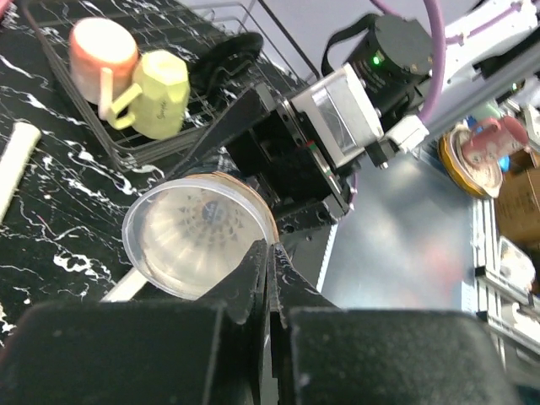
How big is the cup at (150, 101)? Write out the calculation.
Physical size ≈ 12.7 cm
Opposite edges: (141, 134), (164, 50)
Size in the image = √((164 − 141)² + (134 − 50)²) = 87 px
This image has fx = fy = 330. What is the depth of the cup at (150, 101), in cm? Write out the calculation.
Depth = focal length × physical size / size in the image = 330 × 12.7 / 87 = 48.2 cm
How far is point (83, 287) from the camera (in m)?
0.413
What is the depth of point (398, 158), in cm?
81.2
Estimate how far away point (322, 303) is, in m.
0.079
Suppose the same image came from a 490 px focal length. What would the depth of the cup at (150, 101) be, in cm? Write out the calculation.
Depth = focal length × physical size / size in the image = 490 × 12.7 / 87 = 71.5 cm
